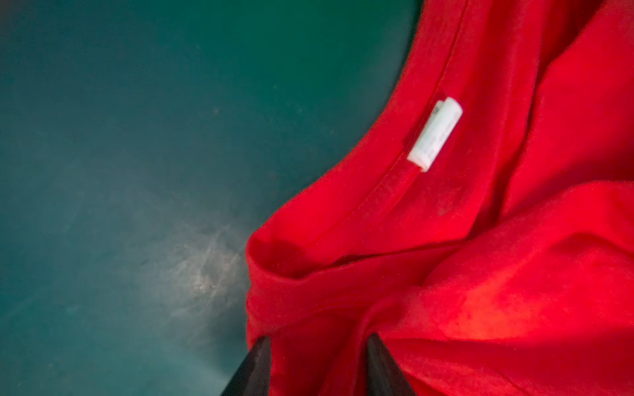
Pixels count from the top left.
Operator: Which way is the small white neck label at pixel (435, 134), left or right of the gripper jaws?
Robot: right
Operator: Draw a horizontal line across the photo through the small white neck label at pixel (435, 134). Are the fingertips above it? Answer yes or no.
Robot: no
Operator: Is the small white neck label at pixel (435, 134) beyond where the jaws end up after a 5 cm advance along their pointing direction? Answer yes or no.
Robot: no
